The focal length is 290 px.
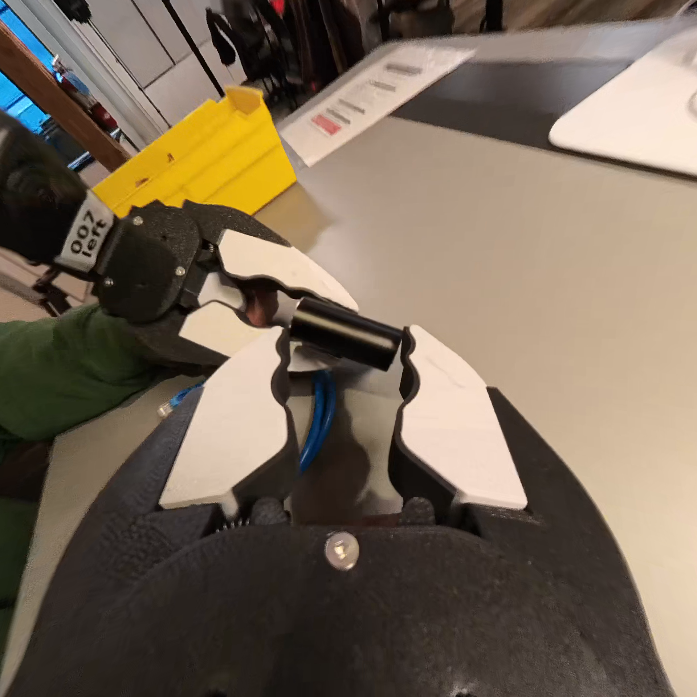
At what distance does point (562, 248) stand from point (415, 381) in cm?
18.6

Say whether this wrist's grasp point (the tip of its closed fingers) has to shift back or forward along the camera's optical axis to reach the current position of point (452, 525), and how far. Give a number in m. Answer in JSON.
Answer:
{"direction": "back", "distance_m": 0.078}

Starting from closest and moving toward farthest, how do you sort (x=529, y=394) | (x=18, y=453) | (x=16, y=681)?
(x=16, y=681)
(x=529, y=394)
(x=18, y=453)

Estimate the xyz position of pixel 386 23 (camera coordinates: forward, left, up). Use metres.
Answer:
(1.581, -0.205, 1.755)

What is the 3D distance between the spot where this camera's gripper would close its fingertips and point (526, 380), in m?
0.110

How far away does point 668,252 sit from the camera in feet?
0.573

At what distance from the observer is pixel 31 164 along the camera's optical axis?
108 millimetres

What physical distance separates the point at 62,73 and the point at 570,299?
3111mm

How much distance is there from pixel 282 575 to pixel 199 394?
0.193ft

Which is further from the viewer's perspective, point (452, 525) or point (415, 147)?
point (415, 147)

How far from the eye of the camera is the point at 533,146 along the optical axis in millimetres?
268

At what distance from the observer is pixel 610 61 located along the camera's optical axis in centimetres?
28.6

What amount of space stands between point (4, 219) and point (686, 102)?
0.420 m

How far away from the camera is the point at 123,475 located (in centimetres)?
6.6

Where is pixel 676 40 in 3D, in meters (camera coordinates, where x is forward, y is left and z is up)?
(0.259, -0.290, 0.272)

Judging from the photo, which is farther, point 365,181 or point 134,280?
point 365,181

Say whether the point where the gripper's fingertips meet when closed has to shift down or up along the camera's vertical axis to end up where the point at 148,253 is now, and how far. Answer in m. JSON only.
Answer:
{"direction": "up", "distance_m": 0.047}

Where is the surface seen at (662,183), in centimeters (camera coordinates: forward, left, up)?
(19.8, -21.3, 11.2)

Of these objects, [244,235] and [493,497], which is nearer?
[493,497]

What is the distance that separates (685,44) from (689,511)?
38.4 centimetres

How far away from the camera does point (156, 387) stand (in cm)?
30.1

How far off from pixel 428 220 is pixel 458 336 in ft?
0.432

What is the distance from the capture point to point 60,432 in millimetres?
320

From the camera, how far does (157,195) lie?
0.353 m

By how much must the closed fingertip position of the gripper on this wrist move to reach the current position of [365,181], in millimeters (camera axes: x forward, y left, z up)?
(209, -21, 193)

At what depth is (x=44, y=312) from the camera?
97.06 inches

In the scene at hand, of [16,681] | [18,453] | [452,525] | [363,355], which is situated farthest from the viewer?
[18,453]
